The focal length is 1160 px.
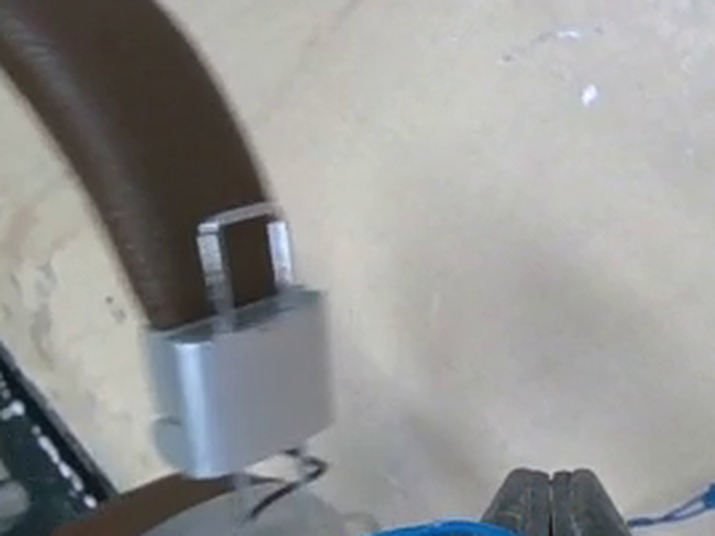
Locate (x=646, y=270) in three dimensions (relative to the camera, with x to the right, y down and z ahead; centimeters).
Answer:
(9.1, 0.1, 35.7)

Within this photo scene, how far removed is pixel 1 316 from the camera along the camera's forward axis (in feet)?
1.642

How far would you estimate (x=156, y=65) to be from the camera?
0.211 meters

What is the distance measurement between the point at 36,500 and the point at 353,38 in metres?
0.221

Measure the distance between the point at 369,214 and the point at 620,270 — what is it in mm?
95

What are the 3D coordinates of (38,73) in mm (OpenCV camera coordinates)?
(-50, -31, 202)

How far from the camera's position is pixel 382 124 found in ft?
1.352

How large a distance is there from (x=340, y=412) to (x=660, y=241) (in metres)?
0.130

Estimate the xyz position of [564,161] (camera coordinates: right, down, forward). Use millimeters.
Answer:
(67, -34, 375)

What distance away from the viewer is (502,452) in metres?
0.378

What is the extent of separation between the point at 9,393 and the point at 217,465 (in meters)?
0.311

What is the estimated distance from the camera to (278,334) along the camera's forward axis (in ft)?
0.673

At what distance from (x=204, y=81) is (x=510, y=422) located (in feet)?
0.651

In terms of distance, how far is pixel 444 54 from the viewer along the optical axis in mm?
401

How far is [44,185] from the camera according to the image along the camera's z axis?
49.3 cm

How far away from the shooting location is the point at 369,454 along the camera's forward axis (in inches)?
15.95

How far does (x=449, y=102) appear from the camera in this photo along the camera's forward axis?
0.399 m
